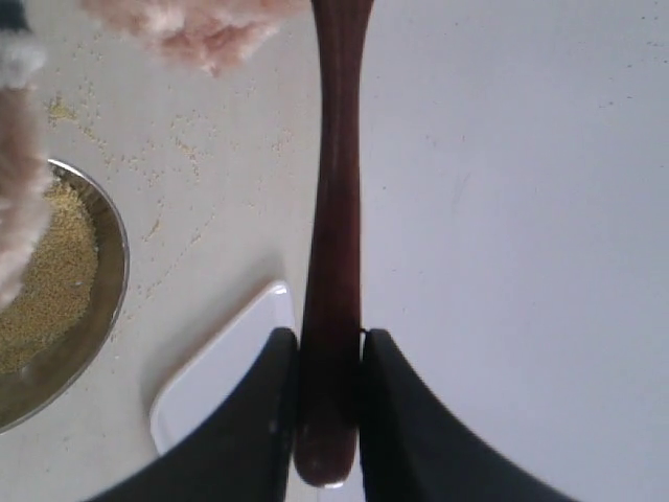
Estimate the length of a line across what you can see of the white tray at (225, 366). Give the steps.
Actual span ≈ 19.2 cm
Edge pixels: (151, 435), (290, 296)
Apparent span = √((290 − 151)² + (435 − 296)²) = 197 px
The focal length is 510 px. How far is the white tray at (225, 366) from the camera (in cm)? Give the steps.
Depth = focal length × actual span ÷ apparent span = 510 × 19.2 ÷ 197 = 49.7 cm
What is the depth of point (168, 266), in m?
0.409
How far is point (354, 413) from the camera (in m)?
0.109
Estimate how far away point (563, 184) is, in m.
0.470
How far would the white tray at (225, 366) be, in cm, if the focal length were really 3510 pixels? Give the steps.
Depth = focal length × actual span ÷ apparent span = 3510 × 19.2 ÷ 197 = 342.1 cm
